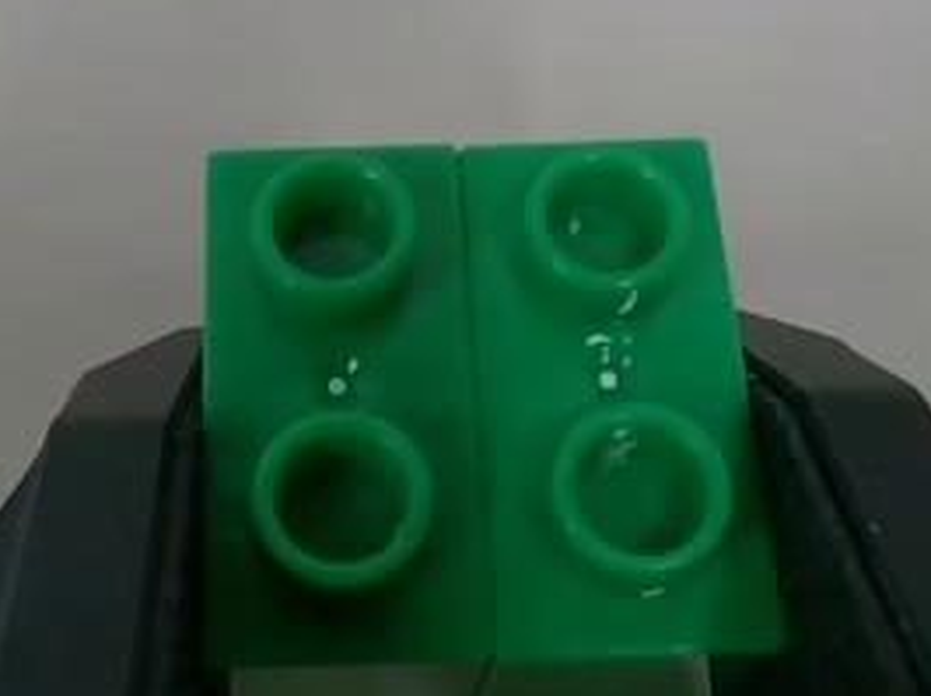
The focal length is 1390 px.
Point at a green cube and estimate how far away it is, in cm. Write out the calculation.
Location: (488, 316)
Edge pixels: (207, 451), (749, 439)
Span in the image = √((749 - 207)² + (451 - 439)²) = 542 px
Actual span ≈ 3.2 cm
Depth = focal length · actual span / span in the image = 1390 · 3.2 / 542 = 8.2 cm
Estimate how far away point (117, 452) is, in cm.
7.5
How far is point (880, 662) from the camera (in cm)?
6.3
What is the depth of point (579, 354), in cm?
8.2
